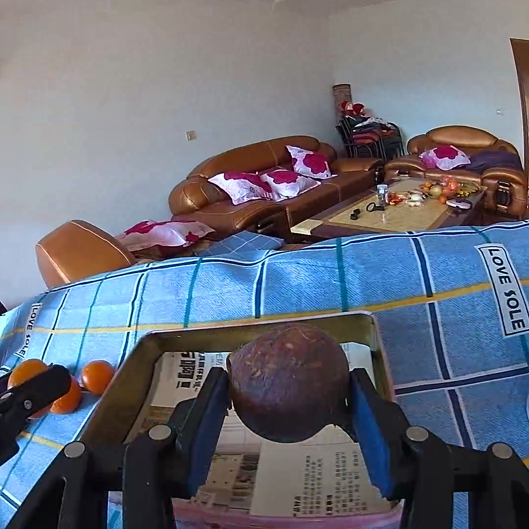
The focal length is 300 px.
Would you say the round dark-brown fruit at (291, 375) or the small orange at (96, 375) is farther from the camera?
the small orange

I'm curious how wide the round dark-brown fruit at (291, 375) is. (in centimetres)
approximately 4.6cm

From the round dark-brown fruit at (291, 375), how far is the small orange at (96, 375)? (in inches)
approximately 9.7in

